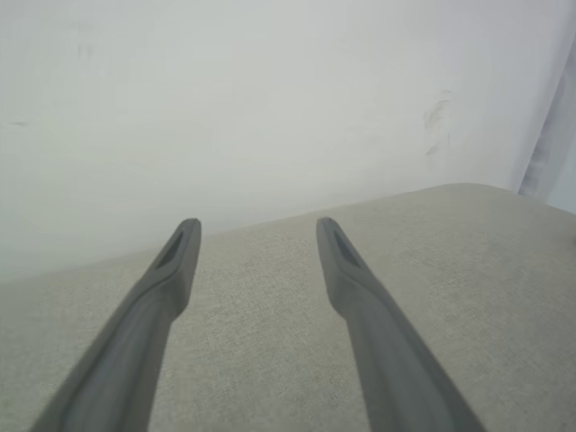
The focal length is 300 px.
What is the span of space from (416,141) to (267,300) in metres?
0.634

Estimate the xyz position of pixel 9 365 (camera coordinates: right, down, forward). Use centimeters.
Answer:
(-23.1, 12.5, 22.4)

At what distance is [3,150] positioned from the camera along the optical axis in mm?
393

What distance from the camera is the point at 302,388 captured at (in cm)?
21.9

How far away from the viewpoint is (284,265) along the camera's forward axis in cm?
35.1

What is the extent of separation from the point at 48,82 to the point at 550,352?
65.1cm

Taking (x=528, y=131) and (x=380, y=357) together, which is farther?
(x=528, y=131)

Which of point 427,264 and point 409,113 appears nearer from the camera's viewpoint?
point 427,264

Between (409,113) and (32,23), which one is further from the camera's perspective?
(409,113)

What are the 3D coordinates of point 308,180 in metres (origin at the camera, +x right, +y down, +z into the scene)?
(0.044, -0.079, 0.654)

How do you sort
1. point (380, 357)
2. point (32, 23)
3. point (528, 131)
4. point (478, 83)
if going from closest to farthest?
point (380, 357) → point (32, 23) → point (478, 83) → point (528, 131)

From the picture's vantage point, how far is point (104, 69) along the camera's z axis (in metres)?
0.411

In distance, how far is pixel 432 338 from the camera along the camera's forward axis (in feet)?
0.850

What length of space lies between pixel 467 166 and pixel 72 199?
98.5 cm

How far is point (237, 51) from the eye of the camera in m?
0.484

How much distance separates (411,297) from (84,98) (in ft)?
1.680

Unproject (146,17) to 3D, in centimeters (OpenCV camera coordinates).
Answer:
(-21.0, -29.5, 40.8)

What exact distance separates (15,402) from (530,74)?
122.4 centimetres

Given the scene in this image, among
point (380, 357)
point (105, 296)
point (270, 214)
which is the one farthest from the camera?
point (270, 214)

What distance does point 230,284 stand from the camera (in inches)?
12.62

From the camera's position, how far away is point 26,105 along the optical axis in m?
0.385

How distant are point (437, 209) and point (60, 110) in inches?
23.76

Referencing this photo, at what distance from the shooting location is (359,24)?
56.2 centimetres
